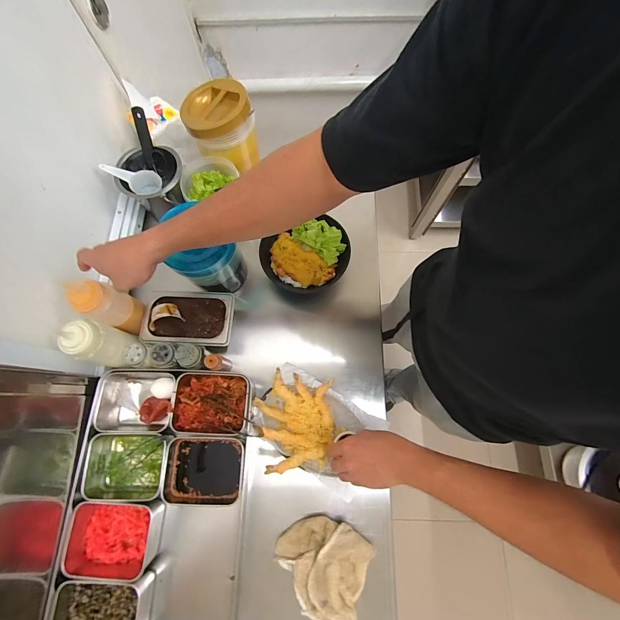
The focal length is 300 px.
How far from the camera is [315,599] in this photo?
0.486 m

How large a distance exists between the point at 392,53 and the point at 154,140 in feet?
3.389

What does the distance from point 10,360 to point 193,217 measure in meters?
0.359

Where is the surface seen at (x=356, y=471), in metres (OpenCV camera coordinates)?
(0.069, 0.237, 0.438)

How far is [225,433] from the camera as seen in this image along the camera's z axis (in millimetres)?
532

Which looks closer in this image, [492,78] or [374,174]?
[492,78]

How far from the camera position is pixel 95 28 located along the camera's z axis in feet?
2.057

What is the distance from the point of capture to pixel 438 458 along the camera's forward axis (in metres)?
0.389

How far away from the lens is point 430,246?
4.753 feet

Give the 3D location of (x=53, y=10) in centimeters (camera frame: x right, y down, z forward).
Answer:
(-45.0, -52.6, 52.6)

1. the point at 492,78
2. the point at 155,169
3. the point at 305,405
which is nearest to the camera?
the point at 492,78

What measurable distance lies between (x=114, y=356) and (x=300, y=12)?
1.251m

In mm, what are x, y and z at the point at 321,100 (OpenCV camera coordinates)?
(53, -947, 1349)

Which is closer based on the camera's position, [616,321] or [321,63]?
[616,321]

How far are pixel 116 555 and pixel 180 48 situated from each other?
5.467ft

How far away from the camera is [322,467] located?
20.93 inches

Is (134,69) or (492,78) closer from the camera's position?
(492,78)

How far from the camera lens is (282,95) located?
132.8cm

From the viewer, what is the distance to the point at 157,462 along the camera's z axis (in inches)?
21.39

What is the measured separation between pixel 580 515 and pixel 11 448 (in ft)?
2.684

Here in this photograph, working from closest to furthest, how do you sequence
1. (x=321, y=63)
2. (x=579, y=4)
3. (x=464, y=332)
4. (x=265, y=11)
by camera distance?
(x=579, y=4) → (x=464, y=332) → (x=265, y=11) → (x=321, y=63)

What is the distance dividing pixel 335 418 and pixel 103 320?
1.496 ft

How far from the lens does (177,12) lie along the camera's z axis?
108.9 centimetres
